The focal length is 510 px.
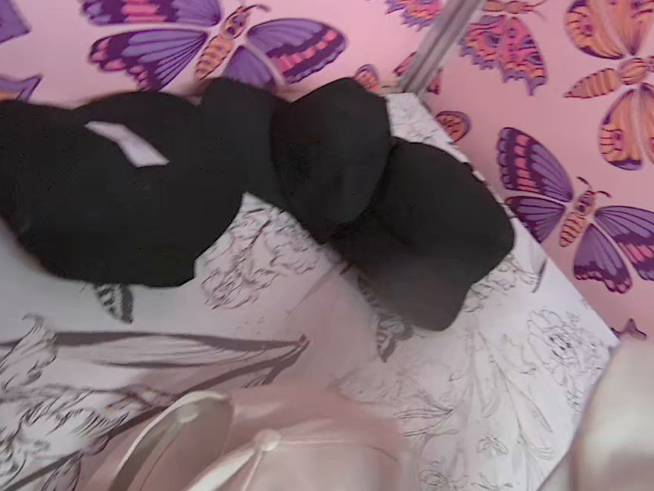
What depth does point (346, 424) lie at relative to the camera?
0.301m

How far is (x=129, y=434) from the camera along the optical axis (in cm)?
34.0

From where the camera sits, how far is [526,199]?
2.602ft

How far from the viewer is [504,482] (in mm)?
454

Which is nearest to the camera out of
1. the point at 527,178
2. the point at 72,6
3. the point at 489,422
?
the point at 72,6

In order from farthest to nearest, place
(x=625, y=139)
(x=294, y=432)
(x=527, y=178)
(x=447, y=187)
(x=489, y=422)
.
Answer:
(x=527, y=178), (x=625, y=139), (x=447, y=187), (x=489, y=422), (x=294, y=432)

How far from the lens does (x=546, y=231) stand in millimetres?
782

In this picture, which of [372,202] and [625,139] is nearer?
[372,202]

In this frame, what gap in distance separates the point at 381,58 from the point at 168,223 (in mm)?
512

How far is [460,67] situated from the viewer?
82.4cm

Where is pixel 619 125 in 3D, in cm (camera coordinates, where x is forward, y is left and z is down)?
(67.4, -41.1, -15.8)

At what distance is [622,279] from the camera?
2.350 ft

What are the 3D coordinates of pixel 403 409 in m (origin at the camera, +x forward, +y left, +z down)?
(0.451, -0.069, 0.137)

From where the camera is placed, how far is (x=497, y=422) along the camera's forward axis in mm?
493

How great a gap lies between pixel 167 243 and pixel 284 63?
13.86 inches

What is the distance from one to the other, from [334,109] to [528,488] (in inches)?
15.60

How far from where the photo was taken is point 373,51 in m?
0.755

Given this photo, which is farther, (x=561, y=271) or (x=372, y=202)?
(x=561, y=271)

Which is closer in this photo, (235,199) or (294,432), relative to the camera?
(294,432)

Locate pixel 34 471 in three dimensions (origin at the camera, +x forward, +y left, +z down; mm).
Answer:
(310, 167, 122)

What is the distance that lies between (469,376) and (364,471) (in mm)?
268

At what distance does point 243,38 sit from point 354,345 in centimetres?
34.8

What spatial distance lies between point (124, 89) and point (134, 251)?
239 millimetres
